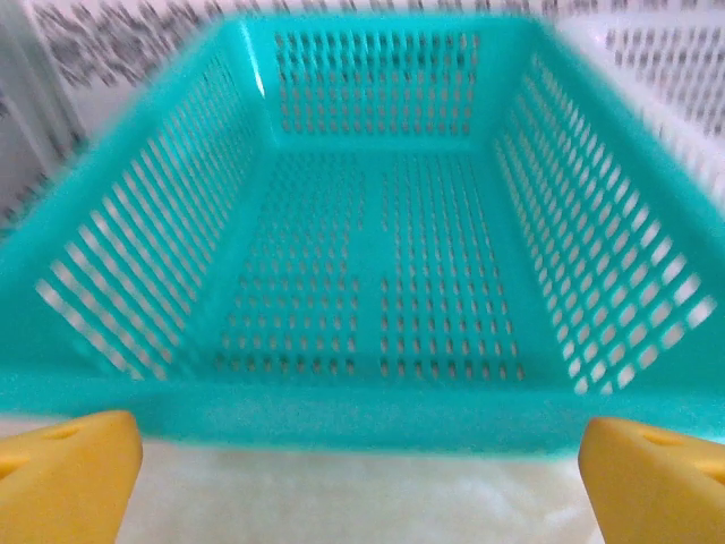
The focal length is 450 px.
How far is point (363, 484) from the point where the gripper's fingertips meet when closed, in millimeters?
120

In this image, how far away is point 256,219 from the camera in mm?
326

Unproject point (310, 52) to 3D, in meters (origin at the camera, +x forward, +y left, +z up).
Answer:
(0.360, 0.036, 0.181)

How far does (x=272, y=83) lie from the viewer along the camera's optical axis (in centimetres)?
37.2

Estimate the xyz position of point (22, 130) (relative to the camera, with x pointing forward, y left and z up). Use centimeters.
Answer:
(42.9, 32.4, 14.1)

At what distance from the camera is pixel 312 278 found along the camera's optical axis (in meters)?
0.283

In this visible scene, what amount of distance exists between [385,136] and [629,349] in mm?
272

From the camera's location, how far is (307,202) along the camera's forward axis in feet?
1.117

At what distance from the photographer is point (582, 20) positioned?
333 mm

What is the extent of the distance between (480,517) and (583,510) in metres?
0.044

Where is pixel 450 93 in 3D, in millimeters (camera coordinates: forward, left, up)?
(370, -80, 152)

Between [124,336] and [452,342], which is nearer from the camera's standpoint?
[124,336]

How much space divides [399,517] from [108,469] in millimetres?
139

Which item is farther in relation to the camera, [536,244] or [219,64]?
[219,64]

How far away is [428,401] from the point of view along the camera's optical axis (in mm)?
114

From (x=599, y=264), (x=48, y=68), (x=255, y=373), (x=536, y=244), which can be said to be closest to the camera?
(x=599, y=264)

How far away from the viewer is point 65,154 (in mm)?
462

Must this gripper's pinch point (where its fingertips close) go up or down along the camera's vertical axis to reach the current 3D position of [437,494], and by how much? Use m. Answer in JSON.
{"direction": "down", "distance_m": 0.062}

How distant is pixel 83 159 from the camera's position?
0.198 metres

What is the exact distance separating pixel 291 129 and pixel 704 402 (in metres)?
0.353

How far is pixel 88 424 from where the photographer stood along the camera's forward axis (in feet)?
0.274

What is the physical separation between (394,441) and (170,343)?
0.160 metres

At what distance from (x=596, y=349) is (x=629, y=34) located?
0.936ft

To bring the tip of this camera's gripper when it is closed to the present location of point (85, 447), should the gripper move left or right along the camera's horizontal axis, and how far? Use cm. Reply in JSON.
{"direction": "left", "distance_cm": 4.8}

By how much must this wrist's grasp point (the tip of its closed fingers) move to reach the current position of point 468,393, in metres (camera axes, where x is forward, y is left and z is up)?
(0.022, -0.029, 0.004)

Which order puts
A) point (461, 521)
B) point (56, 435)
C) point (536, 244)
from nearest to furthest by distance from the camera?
point (56, 435) → point (461, 521) → point (536, 244)

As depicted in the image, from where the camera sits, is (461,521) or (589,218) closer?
(461,521)
